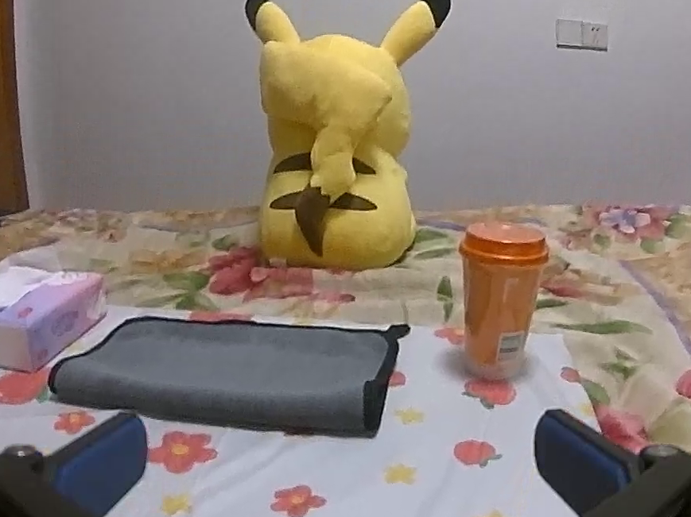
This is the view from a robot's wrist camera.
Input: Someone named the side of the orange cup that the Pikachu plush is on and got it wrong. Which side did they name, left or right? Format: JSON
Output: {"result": "right"}
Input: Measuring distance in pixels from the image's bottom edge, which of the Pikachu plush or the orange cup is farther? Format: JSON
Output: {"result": "the Pikachu plush"}
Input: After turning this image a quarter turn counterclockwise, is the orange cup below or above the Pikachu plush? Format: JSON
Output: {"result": "above"}
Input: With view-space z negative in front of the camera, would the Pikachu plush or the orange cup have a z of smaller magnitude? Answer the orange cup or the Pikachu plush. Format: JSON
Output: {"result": "the orange cup"}
